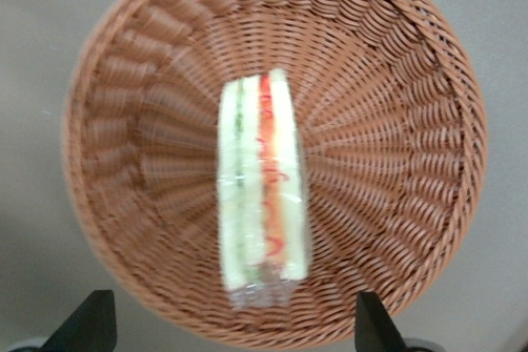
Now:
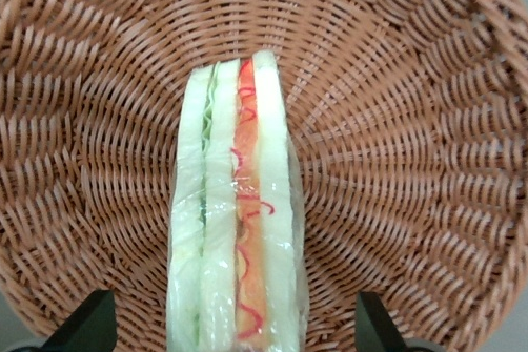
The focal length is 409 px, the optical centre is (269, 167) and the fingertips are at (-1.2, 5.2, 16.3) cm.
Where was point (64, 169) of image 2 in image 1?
[129, 158]
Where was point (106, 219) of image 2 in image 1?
[160, 194]
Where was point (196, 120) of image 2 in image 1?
[230, 119]
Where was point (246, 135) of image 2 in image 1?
[267, 128]
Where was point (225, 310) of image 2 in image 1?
[258, 240]
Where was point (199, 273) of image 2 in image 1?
[239, 219]
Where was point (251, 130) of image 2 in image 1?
[270, 125]
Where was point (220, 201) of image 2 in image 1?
[251, 172]
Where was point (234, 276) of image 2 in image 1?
[262, 219]
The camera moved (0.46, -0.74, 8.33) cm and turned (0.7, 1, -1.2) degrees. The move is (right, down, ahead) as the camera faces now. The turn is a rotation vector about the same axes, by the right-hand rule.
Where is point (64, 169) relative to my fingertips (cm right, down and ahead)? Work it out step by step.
Same point in image 1: (129, 158)
Lens distortion: small
With the camera's turn undone = (129, 158) rotated by (-0.7, -1, 1.2) degrees = (121, 160)
Disparity in x = 121 − 64 = 57 px
Pixels from centre = 121 − 269 = -148 px
Depth = (focal length × move right − pixels from centre × move ahead) / disparity = (409 × 0.46 − (-148) × 8.33) / 57 = (188.14 − (-1232.84)) / 57 = 1420.98 / 57 = 24.9 cm
Right of the camera = (x − centre x) × depth / focal length = (64 − 269) × 24.9 / 409 = -12.5 cm
Down from the camera = (y − centre y) × depth / focal length = (169 − 167) × 24.9 / 409 = 0.1 cm
From the fingertips = (right, down, depth) − fingertips = (-12.5, 0.1, 24.9) − (-1.2, 5.2, 16.3) = (-11.3, -5.1, 8.6) cm
Between the fingers? no
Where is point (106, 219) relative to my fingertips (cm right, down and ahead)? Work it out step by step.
Same point in image 1: (160, 194)
Lens distortion: small
With the camera's turn undone = (160, 194) rotated by (-0.7, -1, 1.2) degrees = (152, 197)
Disparity in x = 152 − 106 = 46 px
Pixels from centre = 152 − 269 = -117 px
Depth = (focal length × move right − pixels from centre × move ahead) / disparity = (409 × 0.46 − (-117) × 8.33) / 46 = (188.14 − (-974.61)) / 46 = 1162.75 / 46 = 25.3 cm
Right of the camera = (x − centre x) × depth / focal length = (106 − 269) × 25.3 / 409 = -10.1 cm
Down from the camera = (y − centre y) × depth / focal length = (219 − 167) × 25.3 / 409 = 3.2 cm
From the fingertips = (right, down, depth) − fingertips = (-10.1, 3.2, 25.3) − (-1.2, 5.2, 16.3) = (-8.9, -2.0, 9.0) cm
Between the fingers? no
